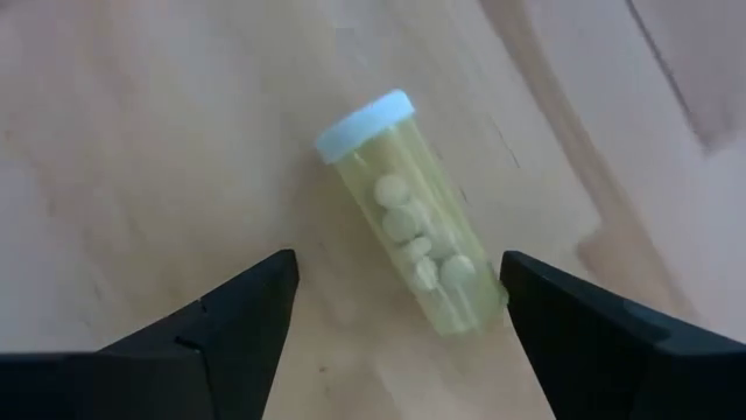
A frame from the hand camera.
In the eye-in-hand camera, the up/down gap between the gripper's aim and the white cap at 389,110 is five centimetres up.
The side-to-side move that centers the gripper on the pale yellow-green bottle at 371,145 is one centimetre to the left.
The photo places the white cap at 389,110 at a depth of nine centimetres.
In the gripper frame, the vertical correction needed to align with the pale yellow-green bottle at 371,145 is four centimetres up.
